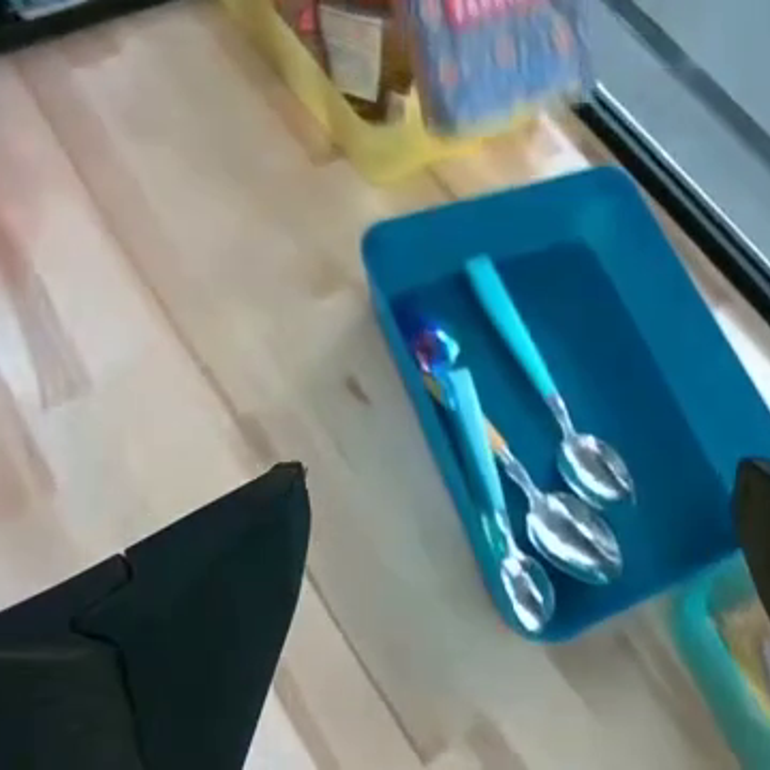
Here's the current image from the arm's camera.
Distance from the claw tips to the blue bin at (657, 386) is estimated at 378 mm.
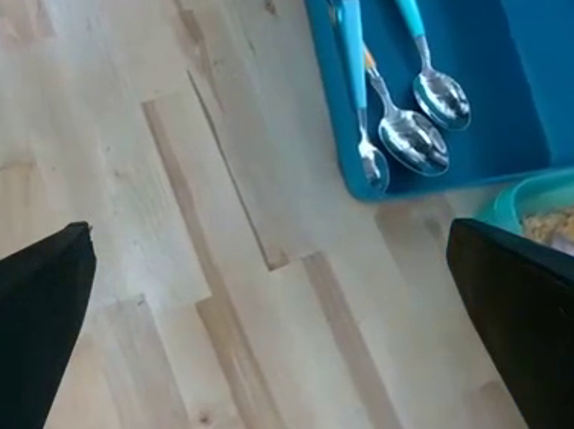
Distance from the claw tips to the blue bin at (509, 31) is estimated at 393 mm.
